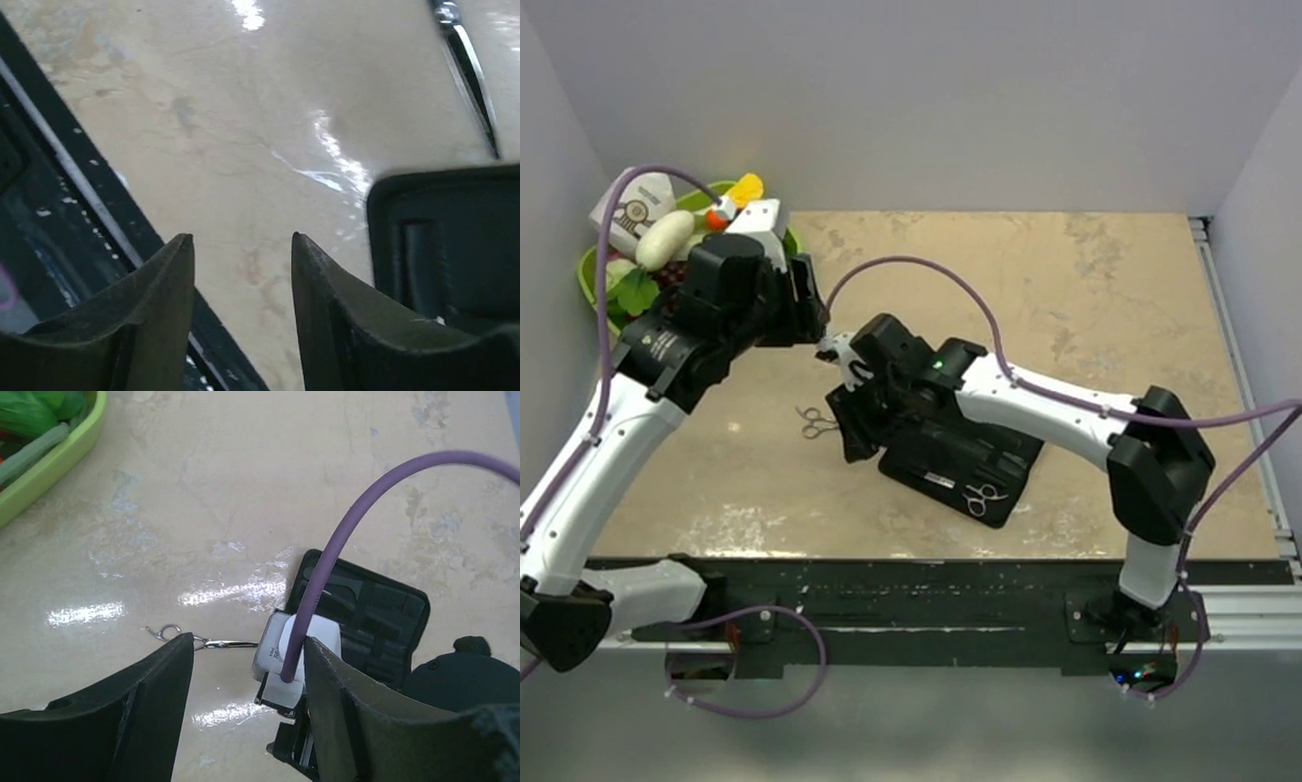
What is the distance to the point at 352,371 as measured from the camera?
0.063 metres

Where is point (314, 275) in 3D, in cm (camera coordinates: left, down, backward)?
(-1.3, 1.9, -10.5)

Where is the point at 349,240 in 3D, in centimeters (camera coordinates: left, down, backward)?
(-5.1, 2.5, -25.6)

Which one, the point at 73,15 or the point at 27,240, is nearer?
the point at 73,15

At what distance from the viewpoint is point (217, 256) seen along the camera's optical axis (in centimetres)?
29.2

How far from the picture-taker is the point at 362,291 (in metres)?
0.095

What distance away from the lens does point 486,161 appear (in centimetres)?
21.8

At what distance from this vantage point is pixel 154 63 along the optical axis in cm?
26.5

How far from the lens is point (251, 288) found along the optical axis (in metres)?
0.291

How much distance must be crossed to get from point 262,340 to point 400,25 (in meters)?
0.208

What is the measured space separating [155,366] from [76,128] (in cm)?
25.4

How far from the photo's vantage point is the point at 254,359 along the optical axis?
0.308 metres

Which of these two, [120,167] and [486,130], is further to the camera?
[120,167]

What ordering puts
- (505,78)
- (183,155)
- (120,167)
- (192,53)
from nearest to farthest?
(505,78), (192,53), (183,155), (120,167)

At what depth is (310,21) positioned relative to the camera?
8.93 inches

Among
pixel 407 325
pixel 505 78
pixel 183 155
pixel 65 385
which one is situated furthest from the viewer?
pixel 183 155

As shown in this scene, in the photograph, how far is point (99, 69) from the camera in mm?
280

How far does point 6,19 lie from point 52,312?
22.2cm

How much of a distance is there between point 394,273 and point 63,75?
0.241 m

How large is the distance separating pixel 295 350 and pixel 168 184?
0.445ft

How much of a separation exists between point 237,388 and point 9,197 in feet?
0.735

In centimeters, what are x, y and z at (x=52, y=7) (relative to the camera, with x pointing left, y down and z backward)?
(13.3, -12.0, -27.9)

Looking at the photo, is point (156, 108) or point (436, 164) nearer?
point (436, 164)
